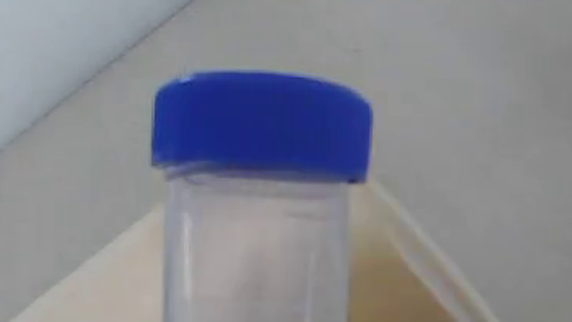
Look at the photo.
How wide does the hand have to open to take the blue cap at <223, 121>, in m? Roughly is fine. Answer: For the blue cap at <223, 121>, the width is 0.01 m.
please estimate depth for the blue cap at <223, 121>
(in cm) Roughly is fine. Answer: The range from the camera to the blue cap at <223, 121> is 9 cm.
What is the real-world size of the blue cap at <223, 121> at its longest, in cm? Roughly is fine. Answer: The object referred to as the blue cap at <223, 121> is roughly 3 cm long.
